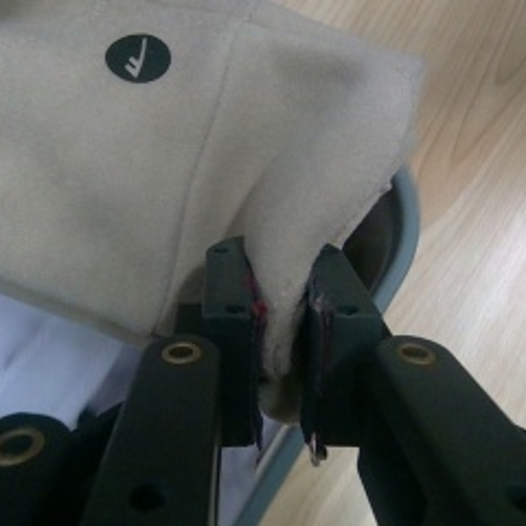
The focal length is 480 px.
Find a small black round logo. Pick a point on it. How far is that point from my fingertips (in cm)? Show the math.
Where the fingertips would meet: pixel (266, 294), depth ≈ 11.4 cm
Small black round logo: pixel (136, 53), depth ≈ 13.8 cm
Ahead = object depth - fingertip depth = 13.8 - 11.4 = 2.4 cm
Right of the fingertips ≈ -3.5 cm
Down from the fingertips ≈ -6.8 cm
Distance = sqrt(ahead^2 + right^2 + down^2) = sqrt(2.4^2 + (-3.5)^2 + (-6.8)^2) = 8.0 cm
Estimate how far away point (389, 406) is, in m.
0.066
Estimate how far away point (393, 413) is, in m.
0.064
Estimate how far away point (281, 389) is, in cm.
9.2
